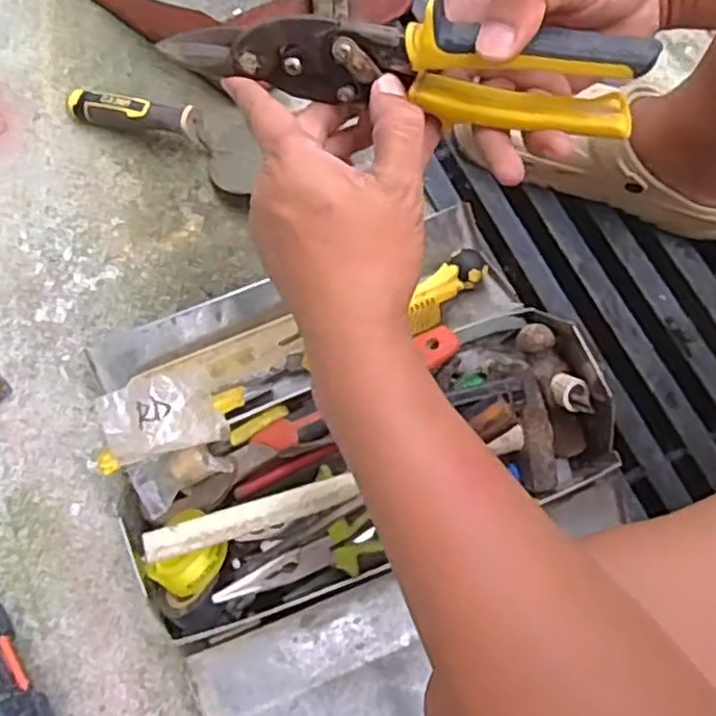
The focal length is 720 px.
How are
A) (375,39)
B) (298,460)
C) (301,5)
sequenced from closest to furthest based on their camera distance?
(375,39)
(298,460)
(301,5)

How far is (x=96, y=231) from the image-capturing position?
68.8 centimetres

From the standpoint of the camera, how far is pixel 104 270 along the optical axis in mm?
678

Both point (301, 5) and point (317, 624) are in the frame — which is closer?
point (317, 624)

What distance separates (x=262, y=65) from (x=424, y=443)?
207 millimetres

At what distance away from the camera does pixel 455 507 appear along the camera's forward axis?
0.308 m

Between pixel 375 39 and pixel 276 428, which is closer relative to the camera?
pixel 375 39

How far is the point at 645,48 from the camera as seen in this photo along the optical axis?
300 mm

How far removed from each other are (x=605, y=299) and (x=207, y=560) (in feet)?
1.408

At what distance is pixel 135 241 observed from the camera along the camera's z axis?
68.8cm

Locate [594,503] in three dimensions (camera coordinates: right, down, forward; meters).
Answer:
(0.194, 0.118, 0.613)

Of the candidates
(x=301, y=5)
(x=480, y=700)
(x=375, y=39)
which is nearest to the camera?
(x=480, y=700)

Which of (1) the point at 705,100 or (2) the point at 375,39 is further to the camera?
(1) the point at 705,100

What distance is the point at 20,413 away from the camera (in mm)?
633

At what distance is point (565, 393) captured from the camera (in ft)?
1.868

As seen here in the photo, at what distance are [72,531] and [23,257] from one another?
26.4 centimetres

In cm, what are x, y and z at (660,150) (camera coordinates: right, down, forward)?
(26.1, -18.0, 62.2)

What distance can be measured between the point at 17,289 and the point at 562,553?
561 mm

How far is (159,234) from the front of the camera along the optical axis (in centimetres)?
69.2

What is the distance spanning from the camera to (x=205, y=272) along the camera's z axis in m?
0.682

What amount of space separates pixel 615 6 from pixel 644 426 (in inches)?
16.75

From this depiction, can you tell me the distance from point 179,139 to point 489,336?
370 mm

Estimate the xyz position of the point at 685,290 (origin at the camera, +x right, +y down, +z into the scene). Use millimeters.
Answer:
(310, -65, 694)
